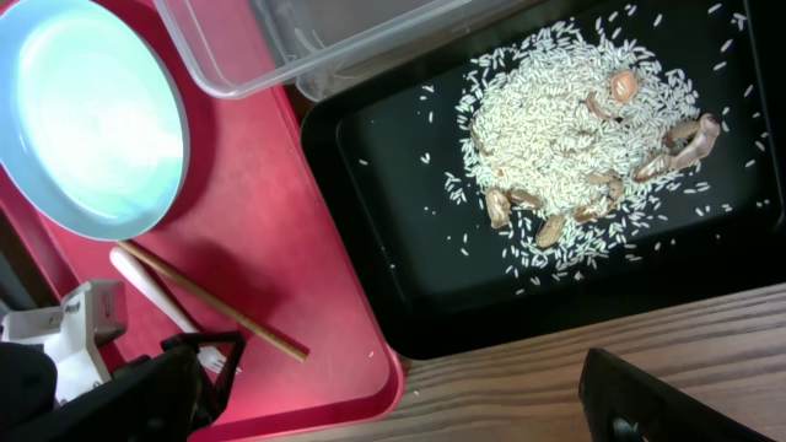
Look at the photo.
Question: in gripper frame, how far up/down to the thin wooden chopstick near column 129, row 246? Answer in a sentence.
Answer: Move the gripper 9.2 cm down.

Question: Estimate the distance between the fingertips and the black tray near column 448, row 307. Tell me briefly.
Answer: Approximately 21.5 cm.

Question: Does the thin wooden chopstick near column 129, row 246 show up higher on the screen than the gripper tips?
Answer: Yes.

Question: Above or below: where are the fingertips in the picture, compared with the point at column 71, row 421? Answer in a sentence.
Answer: In the picture, the fingertips are above the point at column 71, row 421.

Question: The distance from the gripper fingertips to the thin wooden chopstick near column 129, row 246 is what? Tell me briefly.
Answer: Around 33.7 cm, I'd say.

